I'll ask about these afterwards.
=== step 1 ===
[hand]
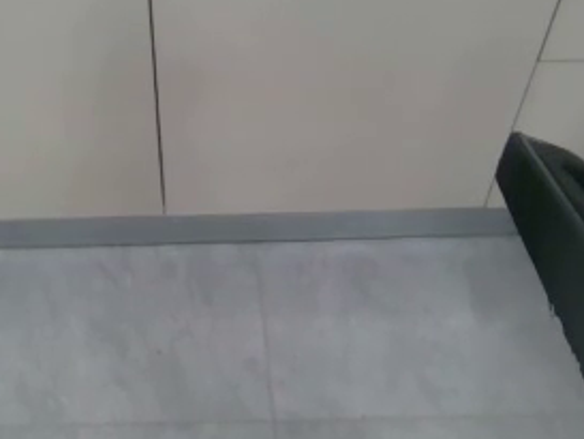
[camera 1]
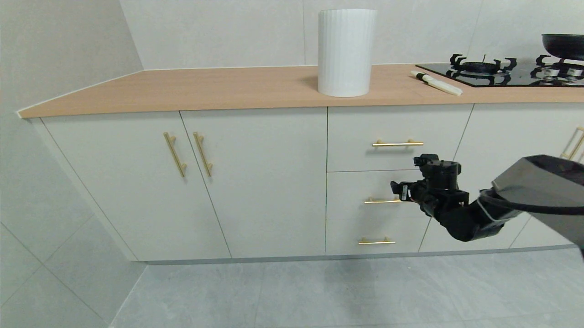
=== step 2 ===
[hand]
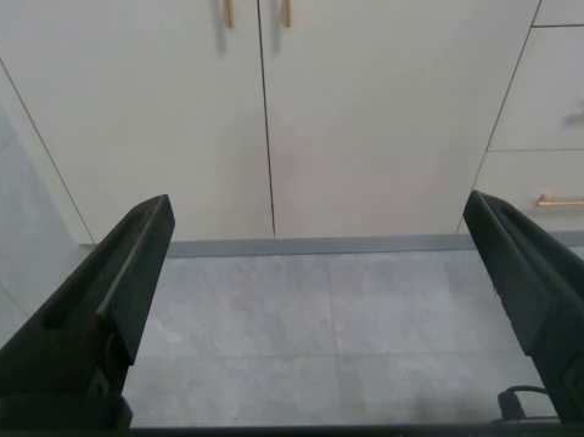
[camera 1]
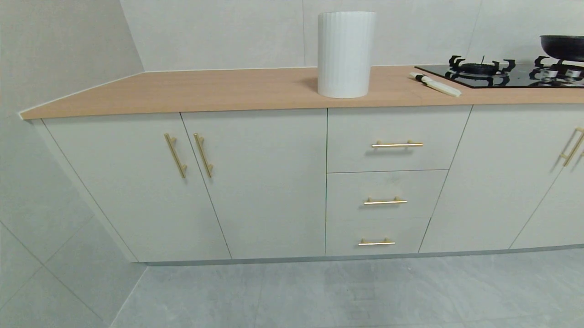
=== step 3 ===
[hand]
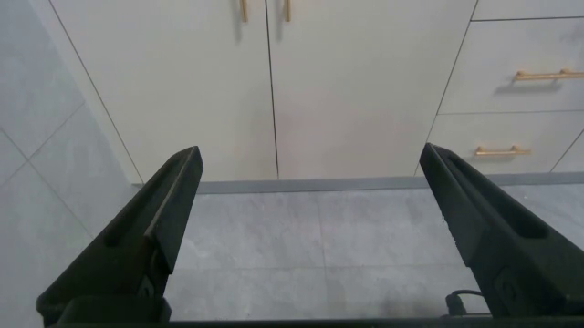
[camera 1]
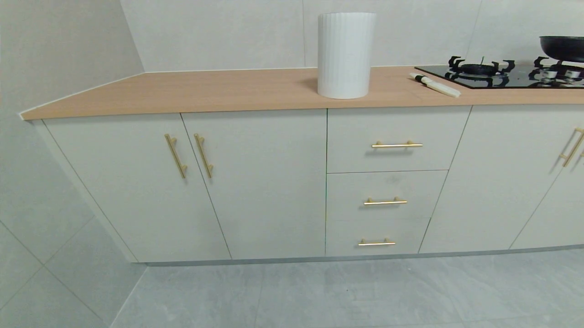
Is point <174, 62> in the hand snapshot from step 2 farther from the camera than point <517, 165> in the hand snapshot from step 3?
no
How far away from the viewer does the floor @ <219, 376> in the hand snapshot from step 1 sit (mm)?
912
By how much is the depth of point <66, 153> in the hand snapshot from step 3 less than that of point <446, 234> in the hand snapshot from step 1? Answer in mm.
444
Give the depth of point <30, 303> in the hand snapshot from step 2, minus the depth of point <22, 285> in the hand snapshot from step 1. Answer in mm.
-231
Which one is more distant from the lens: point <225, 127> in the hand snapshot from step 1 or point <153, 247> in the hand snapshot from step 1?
point <153, 247> in the hand snapshot from step 1
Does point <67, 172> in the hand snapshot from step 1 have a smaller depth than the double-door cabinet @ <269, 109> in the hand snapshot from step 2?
no
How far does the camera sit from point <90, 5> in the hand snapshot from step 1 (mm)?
677
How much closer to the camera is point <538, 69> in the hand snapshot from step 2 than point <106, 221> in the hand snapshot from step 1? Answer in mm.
383
